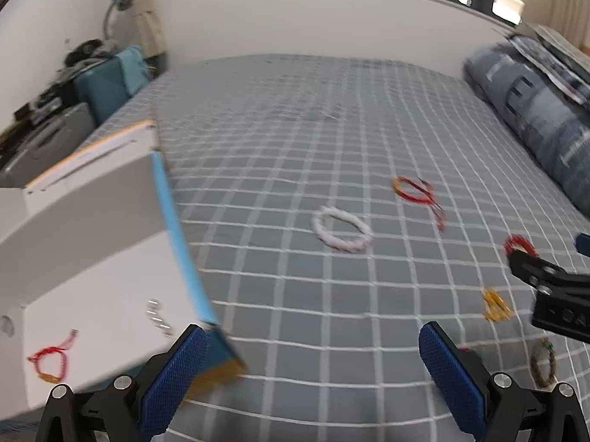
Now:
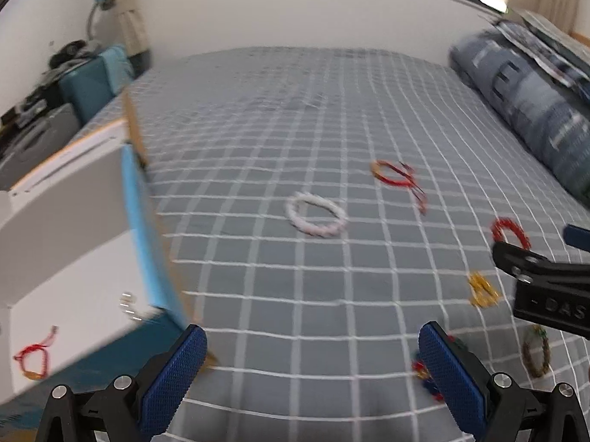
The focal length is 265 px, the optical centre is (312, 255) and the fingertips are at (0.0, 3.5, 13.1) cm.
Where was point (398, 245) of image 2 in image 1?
[419, 261]
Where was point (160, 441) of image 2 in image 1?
out of view
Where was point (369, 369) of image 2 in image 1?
[393, 379]
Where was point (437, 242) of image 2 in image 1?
[455, 259]
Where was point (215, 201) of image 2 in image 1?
[241, 211]
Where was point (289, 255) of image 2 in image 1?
[317, 269]
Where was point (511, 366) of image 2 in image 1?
[519, 376]
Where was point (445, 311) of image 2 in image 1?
[461, 325]
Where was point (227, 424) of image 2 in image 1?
[257, 431]
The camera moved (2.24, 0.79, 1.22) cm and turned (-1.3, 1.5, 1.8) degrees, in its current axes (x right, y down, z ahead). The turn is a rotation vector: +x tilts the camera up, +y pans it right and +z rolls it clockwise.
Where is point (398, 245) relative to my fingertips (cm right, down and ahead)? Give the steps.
Match in image 1: (419, 261)
Lens distortion: too large to triangulate
Depth ~ 29.4 cm
Right of the camera ~ 9.9 cm
Down from the camera ~ -1.2 cm
Offset = (right, down, depth) - fingertips = (9.9, -1.2, 29.4) - (0.0, 3.5, 13.1) = (9.9, -4.7, 16.3) cm
Between the fingers? no
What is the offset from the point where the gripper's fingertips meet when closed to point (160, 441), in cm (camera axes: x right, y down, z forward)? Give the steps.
Match in image 1: out of view, so can't triangulate
Depth ~ 15.6 cm
Right of the camera ~ -13.0 cm
Down from the camera ~ 16.0 cm
Offset = (right, down, depth) - fingertips = (-13.0, 16.0, 15.6) - (0.0, 3.5, 13.1) = (-13.0, 12.5, 2.5) cm
Between the fingers? no
